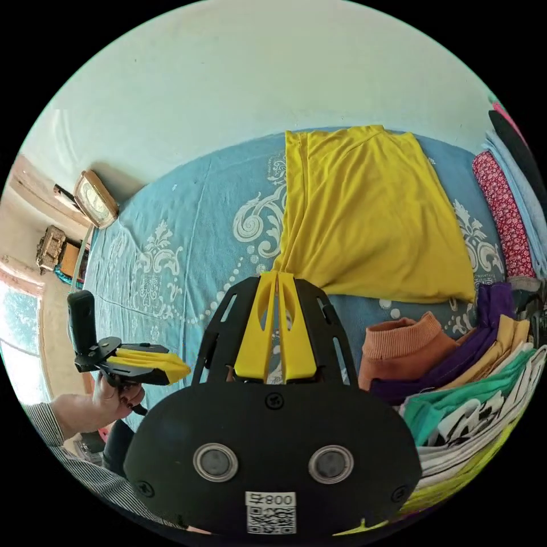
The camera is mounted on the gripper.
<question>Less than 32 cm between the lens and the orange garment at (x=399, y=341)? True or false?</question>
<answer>true</answer>
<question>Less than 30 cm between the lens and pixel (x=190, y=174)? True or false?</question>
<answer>false</answer>
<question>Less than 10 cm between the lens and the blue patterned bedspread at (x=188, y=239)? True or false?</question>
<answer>false</answer>
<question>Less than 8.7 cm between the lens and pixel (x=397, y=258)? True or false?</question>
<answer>false</answer>
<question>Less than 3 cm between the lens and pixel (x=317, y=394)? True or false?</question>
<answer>false</answer>
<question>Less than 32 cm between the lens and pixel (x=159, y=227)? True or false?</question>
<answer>false</answer>
